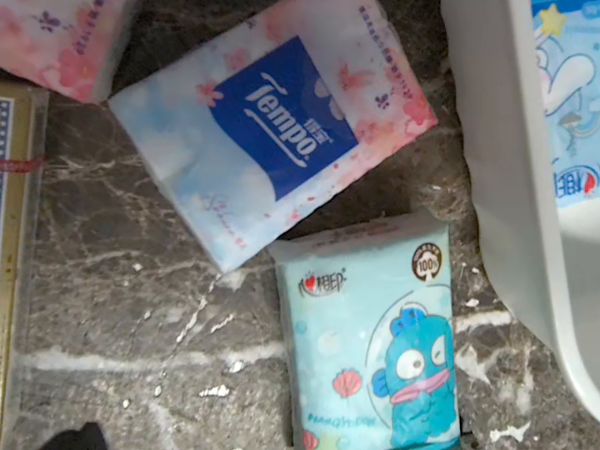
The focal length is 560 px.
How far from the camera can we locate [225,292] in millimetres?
190

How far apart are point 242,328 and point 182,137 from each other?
0.070m

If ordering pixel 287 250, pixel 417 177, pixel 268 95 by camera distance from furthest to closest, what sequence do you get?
pixel 417 177 > pixel 287 250 > pixel 268 95

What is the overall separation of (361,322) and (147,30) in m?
0.100

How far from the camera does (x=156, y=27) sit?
0.168 metres

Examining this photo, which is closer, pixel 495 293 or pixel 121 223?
pixel 121 223

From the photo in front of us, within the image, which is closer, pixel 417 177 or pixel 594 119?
pixel 594 119

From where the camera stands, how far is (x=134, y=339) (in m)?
0.188

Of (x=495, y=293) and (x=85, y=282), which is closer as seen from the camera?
(x=85, y=282)

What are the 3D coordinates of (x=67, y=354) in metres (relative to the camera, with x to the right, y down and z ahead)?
(-0.065, 0.033, 0.185)

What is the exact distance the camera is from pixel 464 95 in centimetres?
17.0

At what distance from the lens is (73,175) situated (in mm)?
174

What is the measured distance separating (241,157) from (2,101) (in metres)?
0.057

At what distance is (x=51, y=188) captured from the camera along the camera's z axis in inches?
6.84

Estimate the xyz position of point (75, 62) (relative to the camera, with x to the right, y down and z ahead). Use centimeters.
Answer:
(-5.2, -3.7, 14.1)

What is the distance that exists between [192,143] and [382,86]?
0.172 ft

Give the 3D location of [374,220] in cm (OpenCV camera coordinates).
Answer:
(2.6, -0.2, 18.7)

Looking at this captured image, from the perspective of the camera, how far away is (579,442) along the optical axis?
234 mm

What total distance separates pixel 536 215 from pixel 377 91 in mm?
54

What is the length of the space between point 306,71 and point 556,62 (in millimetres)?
79

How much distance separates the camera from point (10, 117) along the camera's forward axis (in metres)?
0.150

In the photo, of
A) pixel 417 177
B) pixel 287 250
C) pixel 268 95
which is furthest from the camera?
pixel 417 177

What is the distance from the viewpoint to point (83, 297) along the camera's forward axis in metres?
0.182
